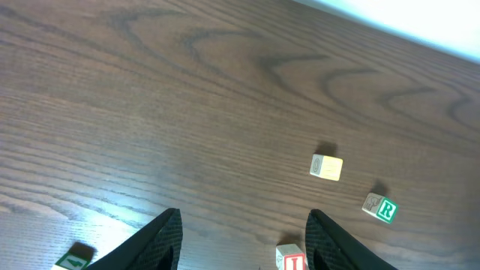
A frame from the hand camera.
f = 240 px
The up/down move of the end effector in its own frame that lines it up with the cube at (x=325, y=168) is 11.5 cm down.
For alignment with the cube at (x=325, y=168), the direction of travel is right.
